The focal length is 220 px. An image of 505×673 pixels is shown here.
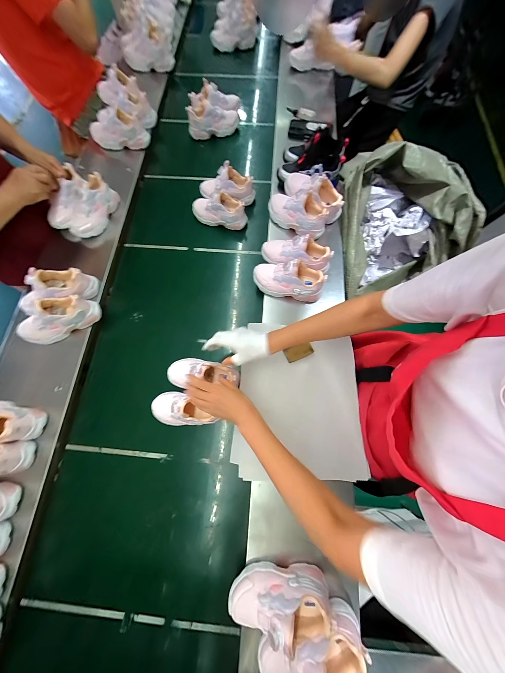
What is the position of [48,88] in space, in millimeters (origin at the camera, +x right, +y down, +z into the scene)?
(-870, -1056, 916)

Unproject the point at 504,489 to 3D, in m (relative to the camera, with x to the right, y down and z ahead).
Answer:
(0.202, 0.122, 0.172)

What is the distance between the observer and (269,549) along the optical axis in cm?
47.3

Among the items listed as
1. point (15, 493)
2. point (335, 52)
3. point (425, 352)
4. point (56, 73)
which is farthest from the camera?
point (56, 73)

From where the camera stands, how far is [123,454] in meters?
0.555

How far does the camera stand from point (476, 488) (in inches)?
7.42

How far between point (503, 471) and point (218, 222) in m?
0.809

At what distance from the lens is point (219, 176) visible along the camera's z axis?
716 millimetres

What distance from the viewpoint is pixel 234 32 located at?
3.136ft

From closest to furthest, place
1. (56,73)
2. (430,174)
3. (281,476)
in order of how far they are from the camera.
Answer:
(281,476) → (430,174) → (56,73)

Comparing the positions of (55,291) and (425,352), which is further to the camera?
(55,291)

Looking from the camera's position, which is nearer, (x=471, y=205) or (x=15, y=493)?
(x=15, y=493)

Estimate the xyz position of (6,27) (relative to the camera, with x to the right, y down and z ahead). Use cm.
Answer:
(-87.2, -109.9, 76.4)

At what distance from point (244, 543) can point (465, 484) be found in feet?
1.772

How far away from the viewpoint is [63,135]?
1159 millimetres

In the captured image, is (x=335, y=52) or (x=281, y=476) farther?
(x=335, y=52)

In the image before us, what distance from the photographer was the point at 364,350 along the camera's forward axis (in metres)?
0.558

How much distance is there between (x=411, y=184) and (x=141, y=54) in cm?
118.1

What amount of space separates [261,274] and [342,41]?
2.877 feet

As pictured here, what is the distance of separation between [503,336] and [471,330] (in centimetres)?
3.8

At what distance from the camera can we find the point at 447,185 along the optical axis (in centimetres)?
66.2

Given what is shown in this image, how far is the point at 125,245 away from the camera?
2.392 feet

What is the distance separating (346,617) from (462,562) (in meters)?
0.406
